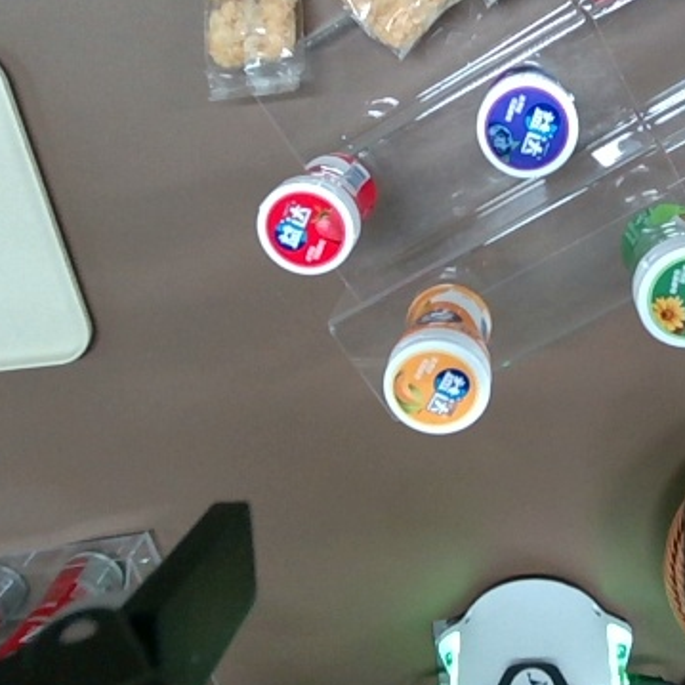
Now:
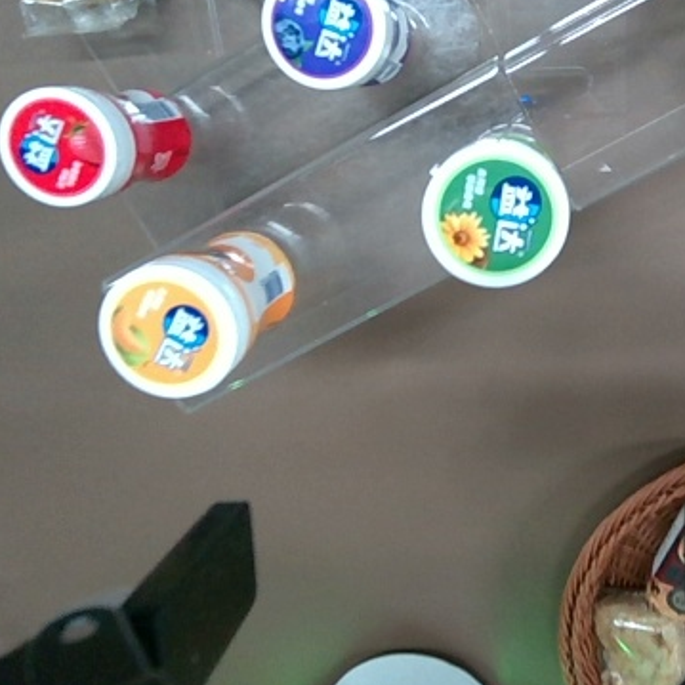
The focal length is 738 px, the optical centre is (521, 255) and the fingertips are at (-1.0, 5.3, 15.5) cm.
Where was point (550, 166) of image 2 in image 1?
out of view
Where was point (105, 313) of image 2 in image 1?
[389, 376]
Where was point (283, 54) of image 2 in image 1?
[493, 151]
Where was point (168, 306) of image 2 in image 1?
[438, 370]
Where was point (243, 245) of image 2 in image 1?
[456, 300]
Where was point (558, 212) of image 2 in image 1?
out of view
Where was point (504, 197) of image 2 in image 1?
out of view
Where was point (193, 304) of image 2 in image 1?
[458, 367]
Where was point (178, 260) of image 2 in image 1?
[440, 334]
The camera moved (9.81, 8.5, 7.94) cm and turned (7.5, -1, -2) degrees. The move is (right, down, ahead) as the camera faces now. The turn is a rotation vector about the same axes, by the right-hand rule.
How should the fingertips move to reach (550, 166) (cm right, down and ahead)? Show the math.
Match in image 1: out of view, so can't triangulate
Depth by eye ≈ 26.9 cm
Right of the camera = (x − centre x) × depth ÷ focal length = (550 − 521) × 26.9 ÷ 738 = 1.1 cm
Down from the camera = (y − centre y) × depth ÷ focal length = (166 − 255) × 26.9 ÷ 738 = -3.2 cm
From the fingertips = (right, down, depth) − fingertips = (1.1, -3.2, 26.9) − (-1.0, 5.3, 15.5) = (2.1, -8.5, 11.4) cm
Between the fingers? no
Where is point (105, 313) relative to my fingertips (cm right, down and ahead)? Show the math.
Match in image 1: (389, 376)
Lens distortion: small
Without the rotation = (389, 376) rotated by (-7.5, 1, 2) degrees = (392, 473)
Shift in x = 392 − 105 = 287 px
Pixels from centre = 392 − 521 = -129 px
Depth = (focal length × move right − pixels from centre × move ahead) ÷ shift = (738 × 9.81 − (-129) × 7.94) ÷ 287 = (7239.78 − (-1024.26)) ÷ 287 = 8264.04 ÷ 287 = 28.8 cm
Right of the camera ≈ -16.4 cm
Down from the camera ≈ 2.3 cm
From the fingertips = (right, down, depth) − fingertips = (-16.4, 2.3, 28.8) − (-1.0, 5.3, 15.5) = (-15.4, -3.0, 13.3) cm
Between the fingers? no
